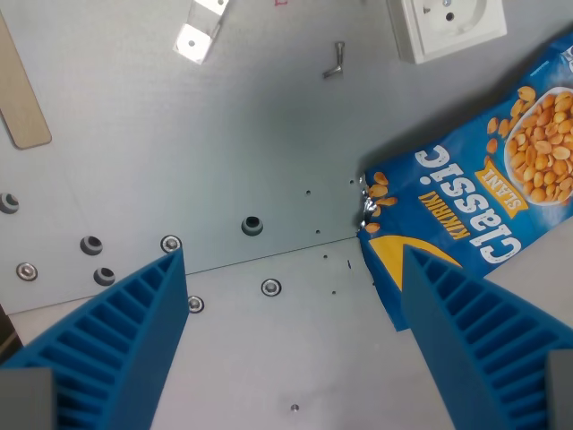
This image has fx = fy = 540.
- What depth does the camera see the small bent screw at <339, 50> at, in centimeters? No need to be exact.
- 39 cm
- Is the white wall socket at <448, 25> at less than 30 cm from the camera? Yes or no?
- No
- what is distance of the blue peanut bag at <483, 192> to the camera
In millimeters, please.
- 396 mm
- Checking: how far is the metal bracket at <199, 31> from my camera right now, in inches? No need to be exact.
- 15 in
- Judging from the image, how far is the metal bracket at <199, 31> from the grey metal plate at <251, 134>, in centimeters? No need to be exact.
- 8 cm
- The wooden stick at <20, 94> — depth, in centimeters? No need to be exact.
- 40 cm
